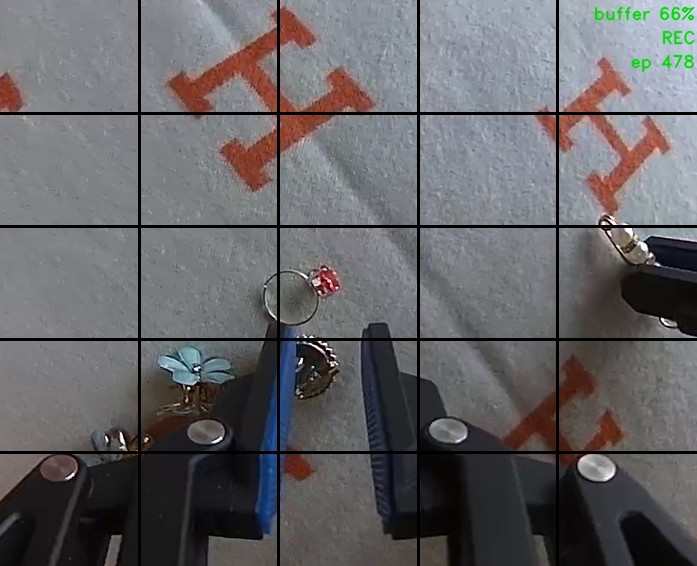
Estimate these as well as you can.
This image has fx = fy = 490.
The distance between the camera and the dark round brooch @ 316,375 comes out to 14 cm.
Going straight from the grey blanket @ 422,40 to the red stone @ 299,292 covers 9 cm.
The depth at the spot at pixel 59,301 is 13 cm.
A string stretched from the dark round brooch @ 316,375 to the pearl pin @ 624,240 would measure 11 cm.
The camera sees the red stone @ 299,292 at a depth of 14 cm.
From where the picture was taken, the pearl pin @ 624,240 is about 15 cm away.
